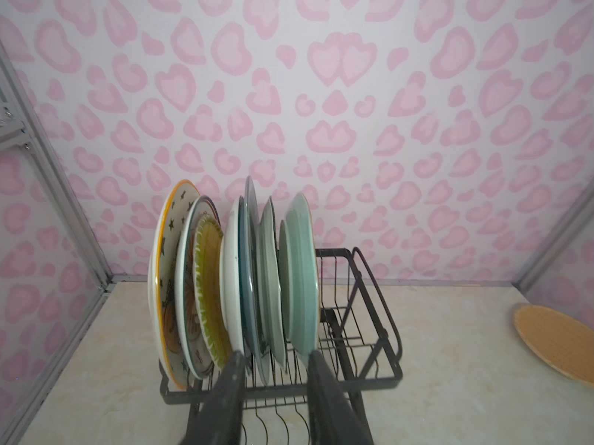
Q1. Is the spot at 123,221 further away from the camera than the spot at 221,136?
A: Yes
B: No
A1. A

Q2. How far from the spot at 174,352 is the spot at 461,424?
A: 257mm
B: 1115mm
C: 536mm
A2. C

Q3. Distance of the spot at 100,29 from the lens?
A: 269mm
B: 390mm
A3. B

Q4. Could you figure out which of the spot at 174,352 and the spot at 36,297 is farther away?
A: the spot at 36,297
B: the spot at 174,352
A4. A

